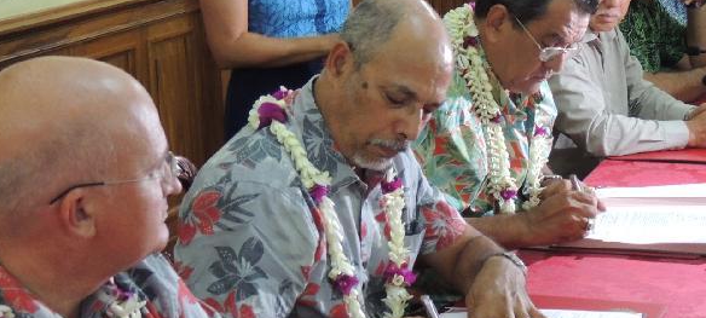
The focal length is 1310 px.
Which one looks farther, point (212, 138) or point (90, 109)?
point (212, 138)

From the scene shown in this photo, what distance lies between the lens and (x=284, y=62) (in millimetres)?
3354

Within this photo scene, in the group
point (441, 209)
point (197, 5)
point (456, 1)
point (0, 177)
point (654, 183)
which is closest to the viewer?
point (0, 177)

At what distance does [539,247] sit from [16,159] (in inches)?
48.6

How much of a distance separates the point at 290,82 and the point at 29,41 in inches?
25.8

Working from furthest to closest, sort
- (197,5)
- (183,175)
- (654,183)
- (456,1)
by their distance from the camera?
(456,1), (197,5), (654,183), (183,175)

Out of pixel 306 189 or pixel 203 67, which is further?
pixel 203 67

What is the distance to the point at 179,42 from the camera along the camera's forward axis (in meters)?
3.90

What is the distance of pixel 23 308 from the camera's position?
1.22 m

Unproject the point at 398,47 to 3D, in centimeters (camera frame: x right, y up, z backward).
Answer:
(6, 15, -174)

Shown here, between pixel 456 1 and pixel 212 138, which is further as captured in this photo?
pixel 456 1

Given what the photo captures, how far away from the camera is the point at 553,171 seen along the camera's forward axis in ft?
10.3

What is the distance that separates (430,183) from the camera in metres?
2.33

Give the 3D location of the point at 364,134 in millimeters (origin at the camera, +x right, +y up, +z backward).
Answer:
(16, 33, -1789)

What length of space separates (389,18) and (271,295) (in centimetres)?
40

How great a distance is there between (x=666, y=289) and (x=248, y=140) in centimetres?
70

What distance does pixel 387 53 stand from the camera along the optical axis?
1735mm

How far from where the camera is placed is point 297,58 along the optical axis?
335 cm

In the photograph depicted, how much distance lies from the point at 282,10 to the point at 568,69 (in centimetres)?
83

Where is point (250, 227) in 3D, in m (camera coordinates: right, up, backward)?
(-0.13, -0.09, -1.69)

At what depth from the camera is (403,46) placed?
174 cm

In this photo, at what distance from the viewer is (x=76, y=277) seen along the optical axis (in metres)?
1.26

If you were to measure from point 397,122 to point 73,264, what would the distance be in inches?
24.6
